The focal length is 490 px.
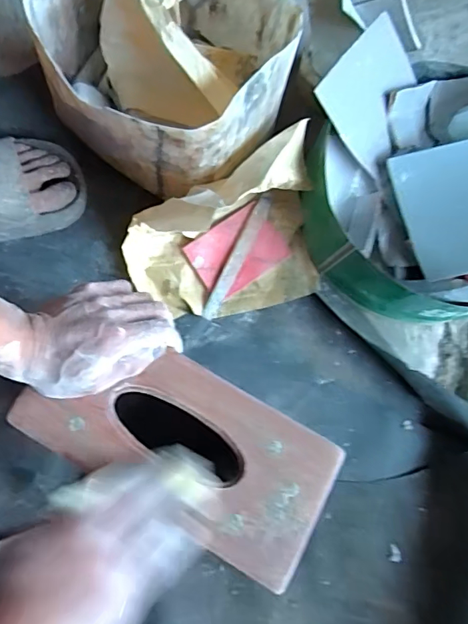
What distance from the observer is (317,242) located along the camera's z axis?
0.56m

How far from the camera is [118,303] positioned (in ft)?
1.36

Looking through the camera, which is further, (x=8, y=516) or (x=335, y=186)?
(x=335, y=186)

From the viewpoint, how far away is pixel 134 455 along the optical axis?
1.333ft

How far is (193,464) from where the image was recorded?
1.339 feet

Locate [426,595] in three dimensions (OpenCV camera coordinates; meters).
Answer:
(0.180, 0.266, 0.498)

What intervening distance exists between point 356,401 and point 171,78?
0.38 meters

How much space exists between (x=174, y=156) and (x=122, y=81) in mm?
140

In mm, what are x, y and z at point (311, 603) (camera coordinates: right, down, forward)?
(72, 273, 491)

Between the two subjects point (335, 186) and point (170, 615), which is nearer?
point (170, 615)

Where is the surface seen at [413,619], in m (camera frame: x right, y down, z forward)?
(0.167, 0.286, 0.494)

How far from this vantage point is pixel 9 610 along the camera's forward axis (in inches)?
12.51

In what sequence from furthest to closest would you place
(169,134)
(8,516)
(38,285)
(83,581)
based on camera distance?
1. (38,285)
2. (8,516)
3. (169,134)
4. (83,581)

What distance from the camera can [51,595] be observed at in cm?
32.8

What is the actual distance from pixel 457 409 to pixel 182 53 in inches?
17.29

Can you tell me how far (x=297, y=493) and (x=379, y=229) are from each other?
0.916 feet

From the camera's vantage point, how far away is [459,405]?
52.6cm

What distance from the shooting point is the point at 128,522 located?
0.37 metres

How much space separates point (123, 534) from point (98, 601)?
0.04 m

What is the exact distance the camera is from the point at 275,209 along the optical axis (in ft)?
1.78

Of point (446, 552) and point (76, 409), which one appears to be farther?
point (446, 552)

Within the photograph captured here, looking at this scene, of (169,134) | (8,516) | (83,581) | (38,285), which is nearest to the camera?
(83,581)

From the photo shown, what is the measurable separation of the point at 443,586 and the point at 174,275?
0.40 m
